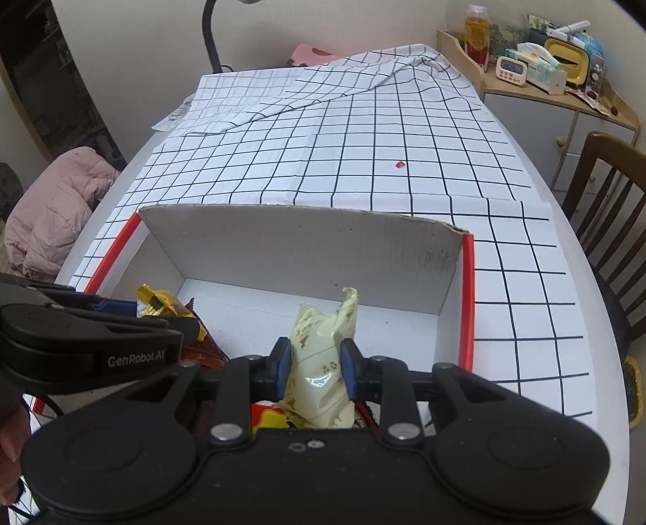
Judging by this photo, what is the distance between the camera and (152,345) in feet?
0.353

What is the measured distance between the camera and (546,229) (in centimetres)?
28.6

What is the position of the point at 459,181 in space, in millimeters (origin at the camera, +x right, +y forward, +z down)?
(189, 354, -124)

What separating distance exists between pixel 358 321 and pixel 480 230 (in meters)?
0.178

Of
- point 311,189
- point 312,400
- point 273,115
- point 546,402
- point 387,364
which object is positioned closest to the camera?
point 387,364

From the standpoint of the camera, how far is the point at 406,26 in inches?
24.70

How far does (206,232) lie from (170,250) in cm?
6.7

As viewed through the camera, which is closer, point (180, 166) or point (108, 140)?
point (180, 166)

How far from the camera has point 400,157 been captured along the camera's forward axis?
15.80 inches

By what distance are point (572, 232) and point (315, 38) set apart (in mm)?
852

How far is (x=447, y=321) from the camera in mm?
207

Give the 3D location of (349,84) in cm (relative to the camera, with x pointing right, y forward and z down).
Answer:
(7.2, 58.0, -43.3)

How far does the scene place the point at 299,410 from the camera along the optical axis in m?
0.131

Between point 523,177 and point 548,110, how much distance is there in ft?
1.280

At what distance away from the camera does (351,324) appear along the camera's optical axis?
5.61 inches

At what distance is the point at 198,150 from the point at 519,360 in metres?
0.600

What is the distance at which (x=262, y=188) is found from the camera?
0.398 m

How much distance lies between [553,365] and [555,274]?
0.352 ft

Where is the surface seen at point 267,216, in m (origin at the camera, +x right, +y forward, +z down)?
(-0.037, 0.216, -0.043)

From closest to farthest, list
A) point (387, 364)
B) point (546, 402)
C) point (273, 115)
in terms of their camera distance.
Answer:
point (387, 364) < point (546, 402) < point (273, 115)

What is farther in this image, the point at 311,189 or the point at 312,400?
the point at 311,189

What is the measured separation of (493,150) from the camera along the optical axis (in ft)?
1.270

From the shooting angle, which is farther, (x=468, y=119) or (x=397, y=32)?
(x=397, y=32)
